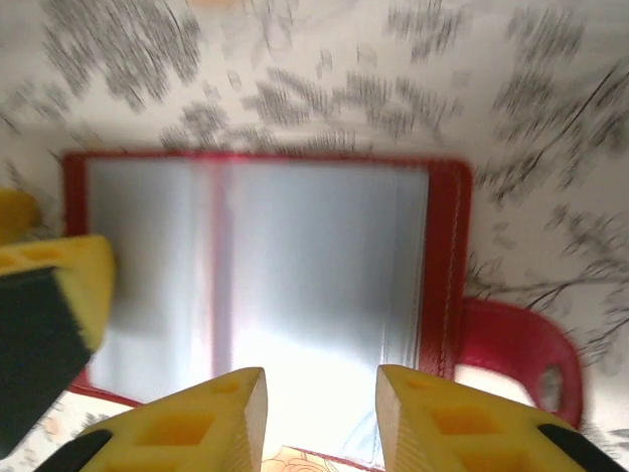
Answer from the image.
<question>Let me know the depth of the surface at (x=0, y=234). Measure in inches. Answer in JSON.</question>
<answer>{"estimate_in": 6.9}</answer>
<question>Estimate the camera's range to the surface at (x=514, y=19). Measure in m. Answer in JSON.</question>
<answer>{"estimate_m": 0.106}</answer>
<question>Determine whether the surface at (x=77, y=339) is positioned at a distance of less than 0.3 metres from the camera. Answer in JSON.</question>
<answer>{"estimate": true}</answer>
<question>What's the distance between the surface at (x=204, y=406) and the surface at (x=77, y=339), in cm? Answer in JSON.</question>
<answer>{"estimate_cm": 7.2}</answer>
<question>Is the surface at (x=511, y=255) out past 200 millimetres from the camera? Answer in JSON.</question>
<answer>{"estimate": false}</answer>
